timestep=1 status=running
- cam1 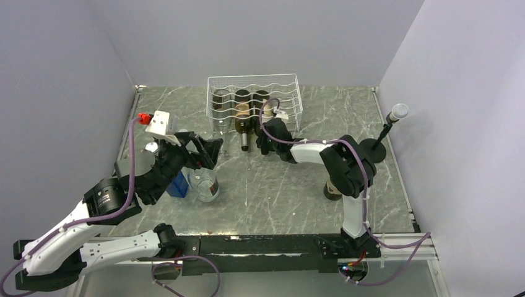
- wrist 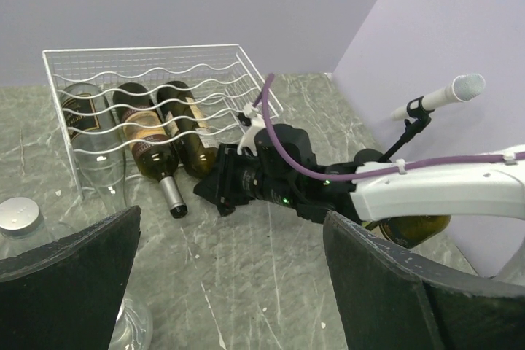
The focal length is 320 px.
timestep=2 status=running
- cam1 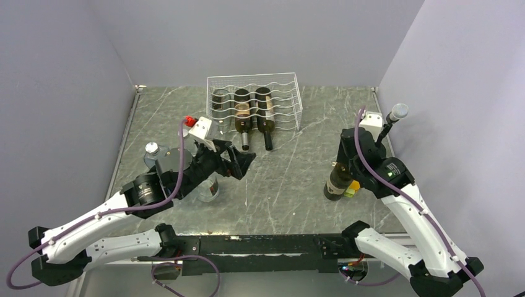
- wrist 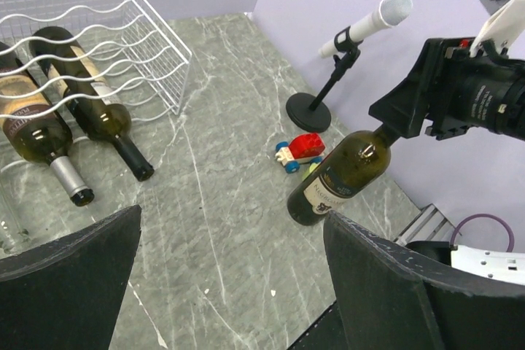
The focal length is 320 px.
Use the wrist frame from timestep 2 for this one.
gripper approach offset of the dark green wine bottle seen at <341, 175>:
212 mm
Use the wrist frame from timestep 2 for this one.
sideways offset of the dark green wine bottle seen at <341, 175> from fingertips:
right 145 mm
